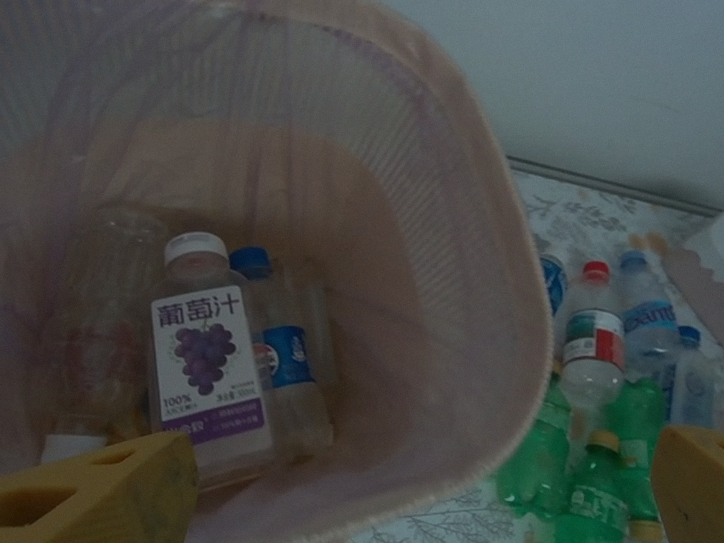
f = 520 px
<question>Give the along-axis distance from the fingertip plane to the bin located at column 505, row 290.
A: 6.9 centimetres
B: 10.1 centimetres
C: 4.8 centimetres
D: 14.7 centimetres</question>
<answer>D</answer>
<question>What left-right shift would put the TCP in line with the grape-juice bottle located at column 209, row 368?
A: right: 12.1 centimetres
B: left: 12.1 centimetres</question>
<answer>B</answer>
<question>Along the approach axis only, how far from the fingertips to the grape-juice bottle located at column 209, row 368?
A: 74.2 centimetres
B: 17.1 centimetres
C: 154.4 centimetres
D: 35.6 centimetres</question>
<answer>B</answer>
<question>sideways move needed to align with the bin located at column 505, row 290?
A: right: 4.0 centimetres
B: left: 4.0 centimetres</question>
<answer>A</answer>
